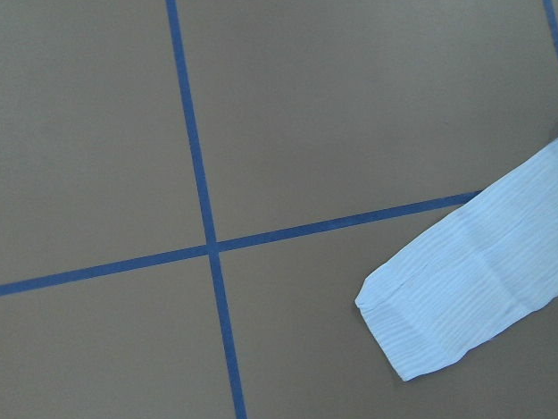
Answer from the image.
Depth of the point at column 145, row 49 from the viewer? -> 43.1 cm
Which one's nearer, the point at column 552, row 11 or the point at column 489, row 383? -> the point at column 489, row 383
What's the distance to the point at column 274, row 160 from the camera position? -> 42.6 cm
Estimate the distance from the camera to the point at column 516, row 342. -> 41.9 cm
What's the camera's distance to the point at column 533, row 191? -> 44.3 cm
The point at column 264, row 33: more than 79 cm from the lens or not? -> no
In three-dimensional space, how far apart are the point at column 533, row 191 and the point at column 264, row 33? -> 33.2 cm
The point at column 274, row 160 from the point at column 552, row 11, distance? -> 36.9 cm
